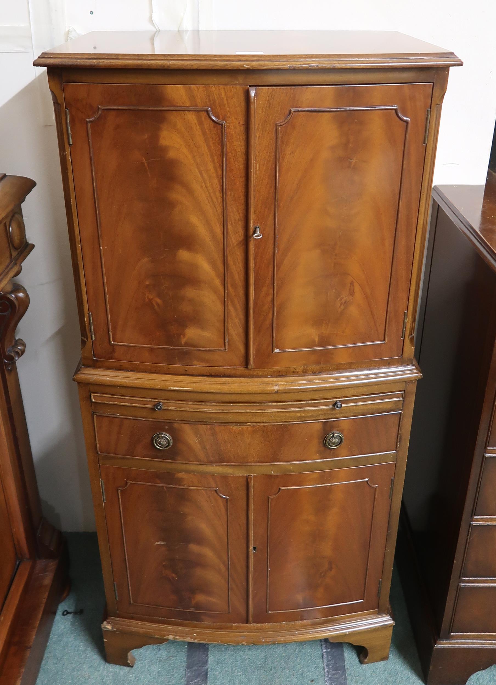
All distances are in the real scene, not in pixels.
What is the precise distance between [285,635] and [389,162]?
1.15 metres

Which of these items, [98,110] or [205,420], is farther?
[205,420]

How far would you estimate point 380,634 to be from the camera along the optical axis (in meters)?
1.58

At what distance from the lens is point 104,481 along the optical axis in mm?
1402

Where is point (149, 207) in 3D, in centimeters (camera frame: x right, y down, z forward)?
(-18, -25, 112)

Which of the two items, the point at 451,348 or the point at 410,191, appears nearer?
the point at 410,191

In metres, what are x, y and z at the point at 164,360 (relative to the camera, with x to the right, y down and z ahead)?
(-0.17, 0.04, 1.26)

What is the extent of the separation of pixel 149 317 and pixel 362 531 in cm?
72

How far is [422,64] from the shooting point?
1.01 meters

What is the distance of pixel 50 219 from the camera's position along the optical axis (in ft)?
5.08

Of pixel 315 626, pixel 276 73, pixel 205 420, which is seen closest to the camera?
pixel 276 73

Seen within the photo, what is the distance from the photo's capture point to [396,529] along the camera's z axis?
1.47 meters

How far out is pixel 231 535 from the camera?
4.69 feet

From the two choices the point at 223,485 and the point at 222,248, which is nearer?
the point at 222,248

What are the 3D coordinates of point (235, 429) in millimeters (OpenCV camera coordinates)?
(-26, 185, 1310)

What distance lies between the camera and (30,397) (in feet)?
5.82

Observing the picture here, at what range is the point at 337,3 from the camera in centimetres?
136

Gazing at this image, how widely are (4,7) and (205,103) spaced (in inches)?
26.2

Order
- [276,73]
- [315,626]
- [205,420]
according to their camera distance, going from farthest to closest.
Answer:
[315,626] > [205,420] > [276,73]

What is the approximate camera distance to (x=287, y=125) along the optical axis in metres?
1.05

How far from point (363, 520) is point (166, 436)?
509 mm

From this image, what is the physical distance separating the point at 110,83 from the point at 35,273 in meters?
0.71

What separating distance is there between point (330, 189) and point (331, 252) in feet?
0.39
